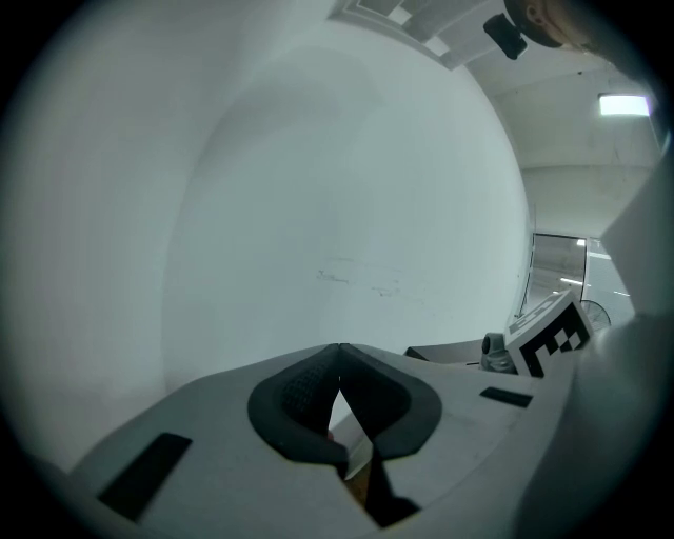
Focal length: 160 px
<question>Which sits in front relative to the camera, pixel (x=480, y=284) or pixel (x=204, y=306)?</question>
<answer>pixel (x=204, y=306)</answer>
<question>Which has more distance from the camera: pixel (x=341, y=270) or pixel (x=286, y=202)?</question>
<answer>pixel (x=341, y=270)</answer>
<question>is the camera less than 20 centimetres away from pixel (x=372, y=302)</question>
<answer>no</answer>
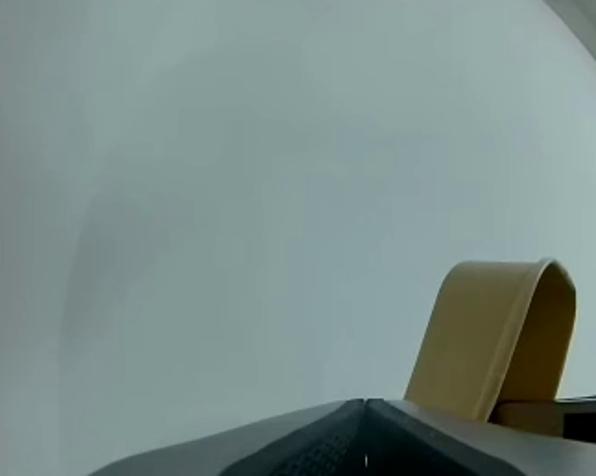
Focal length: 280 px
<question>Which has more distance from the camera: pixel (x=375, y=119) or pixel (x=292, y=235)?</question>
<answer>pixel (x=375, y=119)</answer>
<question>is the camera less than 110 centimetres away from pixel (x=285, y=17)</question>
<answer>yes</answer>
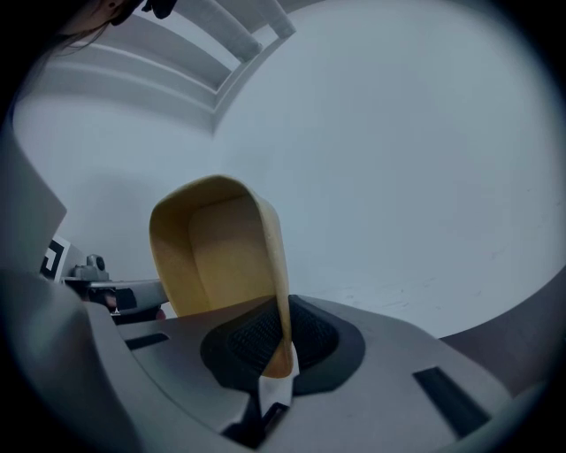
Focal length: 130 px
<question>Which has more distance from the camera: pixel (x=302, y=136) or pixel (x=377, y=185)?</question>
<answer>pixel (x=302, y=136)</answer>
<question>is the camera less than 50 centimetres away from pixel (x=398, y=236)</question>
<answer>yes</answer>
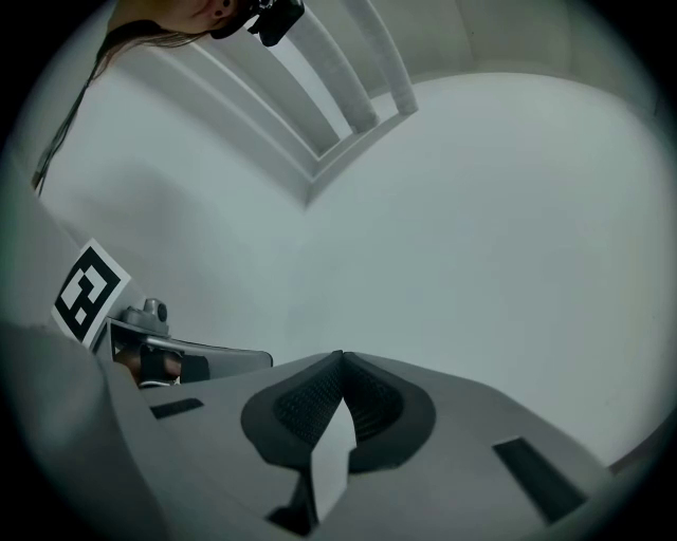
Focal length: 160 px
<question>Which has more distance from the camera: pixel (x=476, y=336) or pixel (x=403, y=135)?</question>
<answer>pixel (x=403, y=135)</answer>
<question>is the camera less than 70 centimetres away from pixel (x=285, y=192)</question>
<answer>yes</answer>
